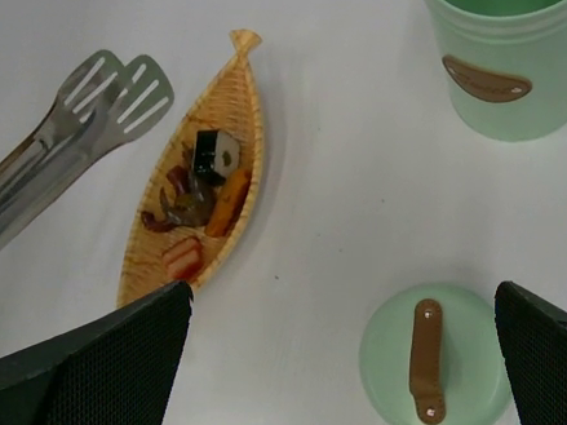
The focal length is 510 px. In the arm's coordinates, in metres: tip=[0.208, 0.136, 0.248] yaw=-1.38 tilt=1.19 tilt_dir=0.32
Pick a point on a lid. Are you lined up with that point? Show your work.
Lid: pixel (473, 373)
Going straight down, the gripper lands at: (439, 336)
Gap right in the image ~ 0.019 m
Gap up in the image ~ -0.024 m
Image right, in the arm's axes = (cos(yaw), sin(yaw)) = (cos(-1.38), sin(-1.38)) = (0.190, -0.982)
Image up, in the arm's axes = (-sin(yaw), cos(yaw)) = (0.982, 0.190)
Move = gap right * image right + gap up * image up = 0.019 * (0.190, -0.982) + (-0.024) * (0.982, 0.190) = (-0.020, -0.023) m
Goal = tip + move = (0.208, 0.136) + (-0.020, -0.023) = (0.188, 0.113) m
Distance to move = sqrt((-0.020)**2 + (-0.023)**2) = 0.030 m
Lined up (within 0.02 m)? 0.030 >= 0.02, so no
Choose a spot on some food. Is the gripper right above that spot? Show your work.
Food: pixel (235, 190)
Going straight down, the gripper lands at: (439, 336)
Gap right in the image ~ -0.158 m
Gap up in the image ~ 0.118 m
Image right, in the arm's axes = (cos(yaw), sin(yaw)) = (cos(-1.38), sin(-1.38)) = (0.190, -0.982)
Image up, in the arm's axes = (-sin(yaw), cos(yaw)) = (0.982, 0.190)
Move = gap right * image right + gap up * image up = -0.158 * (0.190, -0.982) + 0.118 * (0.982, 0.190) = (0.086, 0.178) m
Goal = tip + move = (0.208, 0.136) + (0.086, 0.178) = (0.294, 0.314) m
Distance to move = sqrt(0.086**2 + 0.178**2) = 0.198 m
Lined up (within 0.02 m)? 0.198 >= 0.02, so no
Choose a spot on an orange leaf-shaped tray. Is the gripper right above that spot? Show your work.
Orange leaf-shaped tray: pixel (226, 106)
Going straight down, the gripper lands at: (439, 336)
Gap right in the image ~ -0.178 m
Gap up in the image ~ 0.202 m
Image right, in the arm's axes = (cos(yaw), sin(yaw)) = (cos(-1.38), sin(-1.38)) = (0.190, -0.982)
Image up, in the arm's axes = (-sin(yaw), cos(yaw)) = (0.982, 0.190)
Move = gap right * image right + gap up * image up = -0.178 * (0.190, -0.982) + 0.202 * (0.982, 0.190) = (0.165, 0.213) m
Goal = tip + move = (0.208, 0.136) + (0.165, 0.213) = (0.373, 0.349) m
Distance to move = sqrt(0.165**2 + 0.213**2) = 0.269 m
Lined up (within 0.02 m)? 0.269 >= 0.02, so no
